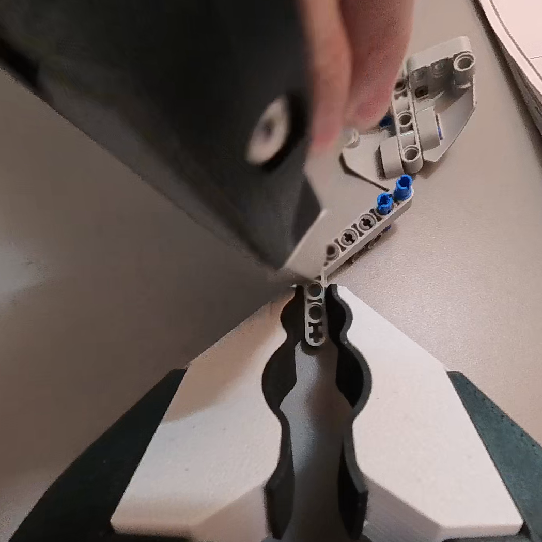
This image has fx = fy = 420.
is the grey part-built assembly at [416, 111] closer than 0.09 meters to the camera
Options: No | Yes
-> No
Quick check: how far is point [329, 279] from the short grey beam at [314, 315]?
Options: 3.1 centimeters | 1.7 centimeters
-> 1.7 centimeters
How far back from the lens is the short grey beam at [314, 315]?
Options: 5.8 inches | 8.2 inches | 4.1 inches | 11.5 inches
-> 5.8 inches
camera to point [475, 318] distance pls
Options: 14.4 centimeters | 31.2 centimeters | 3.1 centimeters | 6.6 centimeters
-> 14.4 centimeters
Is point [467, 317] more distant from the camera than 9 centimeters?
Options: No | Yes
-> Yes
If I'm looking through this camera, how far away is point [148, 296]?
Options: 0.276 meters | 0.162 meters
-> 0.162 meters
